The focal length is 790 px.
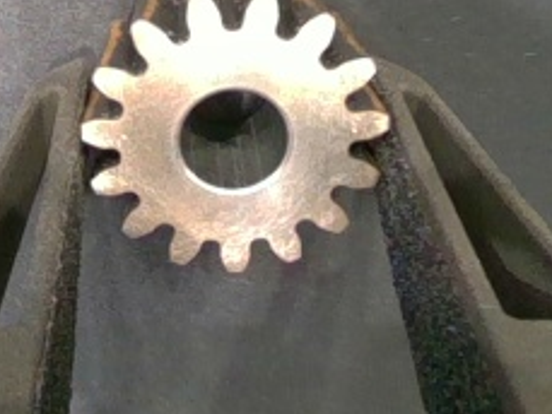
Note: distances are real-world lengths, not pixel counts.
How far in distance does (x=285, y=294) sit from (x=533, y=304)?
63 mm

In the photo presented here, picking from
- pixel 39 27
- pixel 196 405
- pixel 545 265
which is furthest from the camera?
pixel 196 405

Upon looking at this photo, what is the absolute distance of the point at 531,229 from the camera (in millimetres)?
92

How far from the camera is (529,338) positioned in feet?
0.265

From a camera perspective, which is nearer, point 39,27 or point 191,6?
point 191,6

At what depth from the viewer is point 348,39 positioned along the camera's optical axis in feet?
0.353

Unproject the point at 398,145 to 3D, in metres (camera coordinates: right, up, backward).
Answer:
(0.015, 0.008, -0.104)

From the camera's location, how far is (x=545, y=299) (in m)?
0.090

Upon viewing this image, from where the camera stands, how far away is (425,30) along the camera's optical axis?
128 millimetres

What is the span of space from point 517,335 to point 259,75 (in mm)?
44

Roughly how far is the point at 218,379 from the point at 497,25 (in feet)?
0.270

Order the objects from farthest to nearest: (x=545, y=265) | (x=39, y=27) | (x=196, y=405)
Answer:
1. (x=196, y=405)
2. (x=39, y=27)
3. (x=545, y=265)

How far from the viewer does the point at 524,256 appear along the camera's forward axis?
93 mm

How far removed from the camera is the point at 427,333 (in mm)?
97

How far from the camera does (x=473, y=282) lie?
85 millimetres

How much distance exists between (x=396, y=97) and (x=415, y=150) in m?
0.012

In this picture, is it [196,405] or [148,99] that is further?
[196,405]

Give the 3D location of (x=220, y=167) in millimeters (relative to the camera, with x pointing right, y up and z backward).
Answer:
(-9, 6, -117)

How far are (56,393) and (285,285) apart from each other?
72 mm

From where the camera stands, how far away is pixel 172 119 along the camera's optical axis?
4.09 inches

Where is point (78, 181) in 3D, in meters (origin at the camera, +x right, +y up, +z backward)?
(-0.025, 0.003, -0.098)

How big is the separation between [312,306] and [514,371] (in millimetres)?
74
